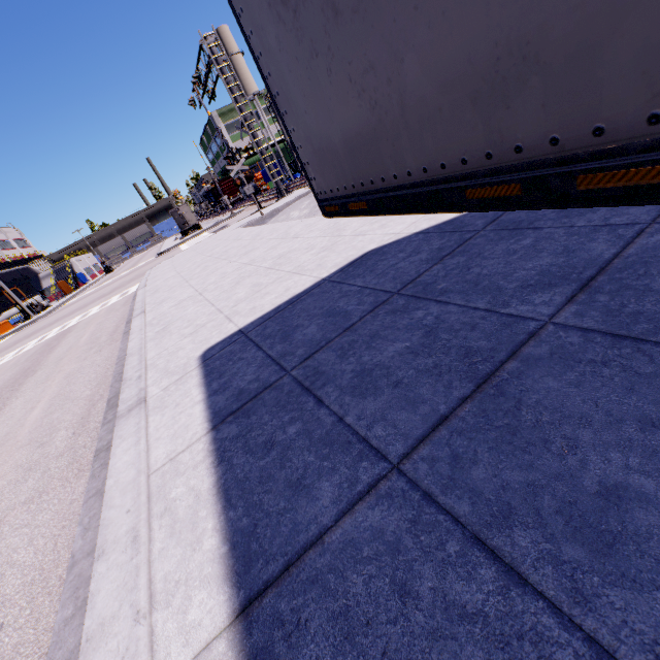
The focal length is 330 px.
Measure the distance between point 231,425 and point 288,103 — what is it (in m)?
2.33

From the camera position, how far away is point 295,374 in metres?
2.67

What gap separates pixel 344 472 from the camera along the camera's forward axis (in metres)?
1.68

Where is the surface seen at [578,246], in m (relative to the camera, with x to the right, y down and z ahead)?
(1.85, -0.62, 2.46)

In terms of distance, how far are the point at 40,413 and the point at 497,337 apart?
7.30 m

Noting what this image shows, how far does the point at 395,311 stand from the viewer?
2820mm

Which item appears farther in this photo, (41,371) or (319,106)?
(41,371)

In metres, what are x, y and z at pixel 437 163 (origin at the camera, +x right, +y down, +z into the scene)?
(0.47, -0.72, 1.43)

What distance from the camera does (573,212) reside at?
2.92 metres

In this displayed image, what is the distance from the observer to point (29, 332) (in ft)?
76.5

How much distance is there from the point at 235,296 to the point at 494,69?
5053mm

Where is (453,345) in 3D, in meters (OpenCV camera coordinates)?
(0.80, 0.10, 2.13)

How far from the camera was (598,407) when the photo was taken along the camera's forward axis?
4.58 ft

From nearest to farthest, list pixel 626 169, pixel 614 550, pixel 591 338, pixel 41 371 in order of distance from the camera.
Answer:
pixel 626 169
pixel 614 550
pixel 591 338
pixel 41 371

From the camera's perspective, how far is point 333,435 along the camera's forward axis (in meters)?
1.92

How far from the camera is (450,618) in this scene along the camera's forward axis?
1046 millimetres

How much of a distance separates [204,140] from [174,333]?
3253 inches

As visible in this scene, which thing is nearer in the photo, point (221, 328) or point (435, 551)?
point (435, 551)

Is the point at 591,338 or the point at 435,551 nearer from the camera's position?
the point at 435,551

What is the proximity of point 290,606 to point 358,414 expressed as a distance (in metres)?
0.96

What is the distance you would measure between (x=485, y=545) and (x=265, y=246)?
8221 mm

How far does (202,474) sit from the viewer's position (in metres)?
2.13

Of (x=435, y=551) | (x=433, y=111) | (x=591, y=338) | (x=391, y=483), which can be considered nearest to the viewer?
(x=435, y=551)
